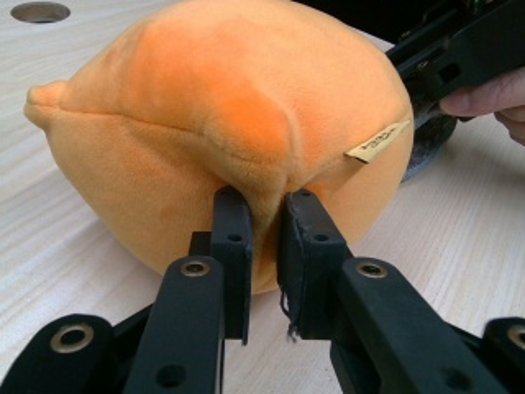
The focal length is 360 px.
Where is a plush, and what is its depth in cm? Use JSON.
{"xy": [241, 94], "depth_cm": 8.9}
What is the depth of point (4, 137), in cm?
20.6
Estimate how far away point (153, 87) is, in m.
0.10
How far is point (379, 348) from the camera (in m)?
0.05
